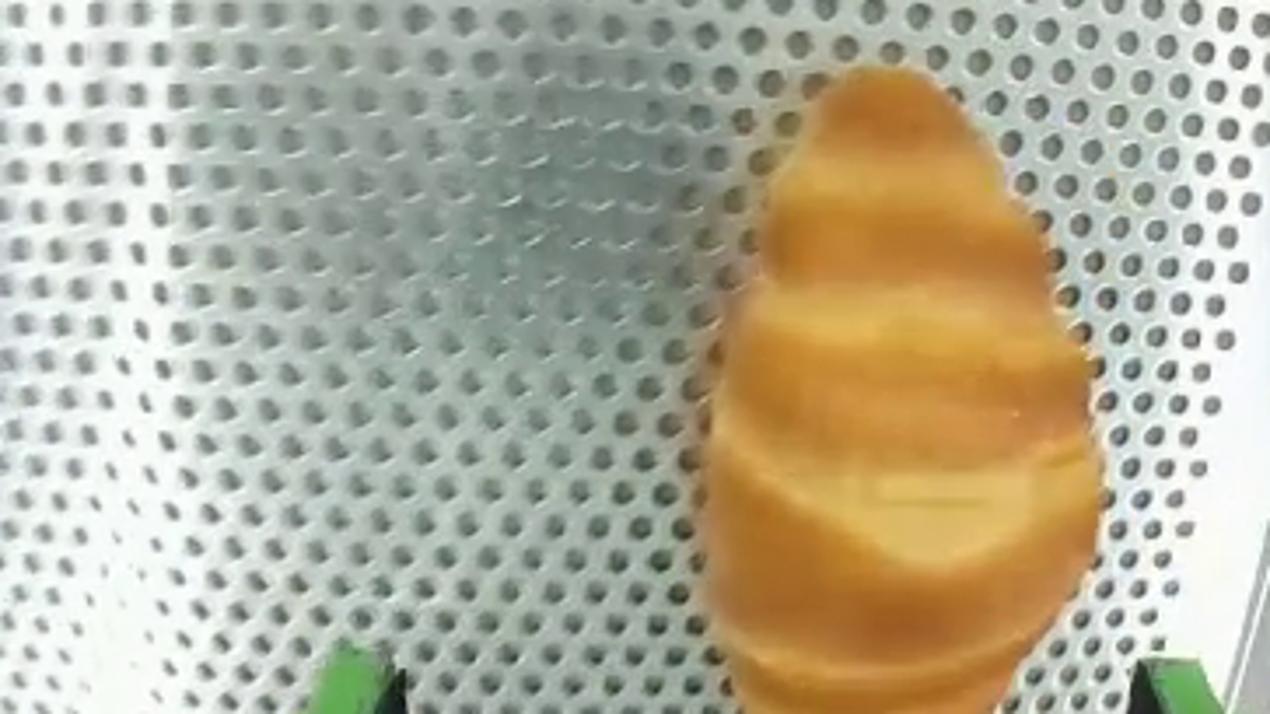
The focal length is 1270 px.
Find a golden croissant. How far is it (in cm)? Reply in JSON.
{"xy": [904, 463], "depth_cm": 18.8}
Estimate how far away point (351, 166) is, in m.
0.207
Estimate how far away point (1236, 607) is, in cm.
26.1
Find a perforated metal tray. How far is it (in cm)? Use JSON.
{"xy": [225, 85], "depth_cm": 20.1}
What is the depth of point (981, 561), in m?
0.190
